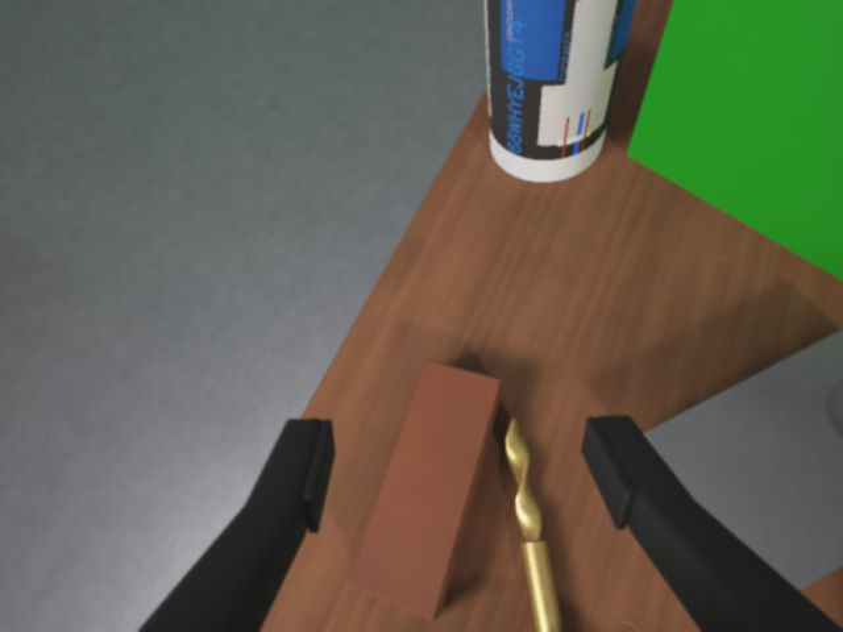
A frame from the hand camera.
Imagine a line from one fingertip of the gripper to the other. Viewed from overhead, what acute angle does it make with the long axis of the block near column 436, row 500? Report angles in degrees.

approx. 70 deg

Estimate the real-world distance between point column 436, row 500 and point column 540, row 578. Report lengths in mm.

approx. 43 mm

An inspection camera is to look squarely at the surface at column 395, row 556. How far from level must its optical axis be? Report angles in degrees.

approx. 90 deg

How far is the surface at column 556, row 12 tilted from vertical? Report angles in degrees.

approx. 0 deg

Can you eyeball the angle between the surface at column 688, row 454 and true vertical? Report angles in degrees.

approx. 90 deg

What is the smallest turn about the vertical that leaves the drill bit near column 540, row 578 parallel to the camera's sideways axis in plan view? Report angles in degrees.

approx. 85 deg

